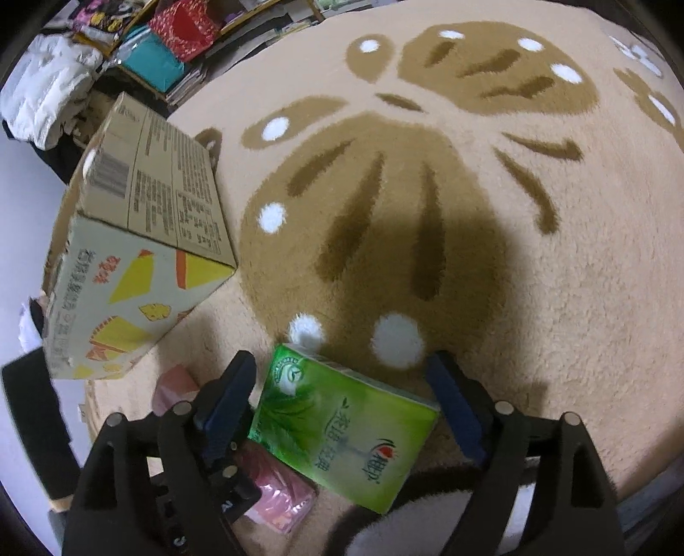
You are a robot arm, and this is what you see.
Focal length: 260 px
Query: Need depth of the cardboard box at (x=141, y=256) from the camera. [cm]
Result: 10.4 cm
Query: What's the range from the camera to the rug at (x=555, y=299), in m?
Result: 0.091 m
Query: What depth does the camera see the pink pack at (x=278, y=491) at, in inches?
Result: 4.1 in
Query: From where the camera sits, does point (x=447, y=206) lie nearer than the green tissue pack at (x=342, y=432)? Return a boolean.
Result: false
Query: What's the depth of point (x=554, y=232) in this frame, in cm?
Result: 9.5 cm
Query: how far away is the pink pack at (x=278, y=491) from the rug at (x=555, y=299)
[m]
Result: 0.166 m
